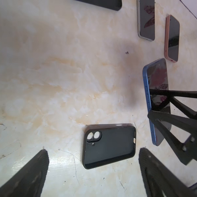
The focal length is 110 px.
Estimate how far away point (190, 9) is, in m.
0.524
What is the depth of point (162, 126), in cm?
17.8
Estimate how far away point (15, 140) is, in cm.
17.2
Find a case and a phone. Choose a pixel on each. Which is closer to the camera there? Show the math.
Case: at (109, 144), depth: about 25.7 cm
Phone: at (157, 81), depth: about 19.4 cm
Depths: 19.4 < 25.7
Closer to the camera: phone
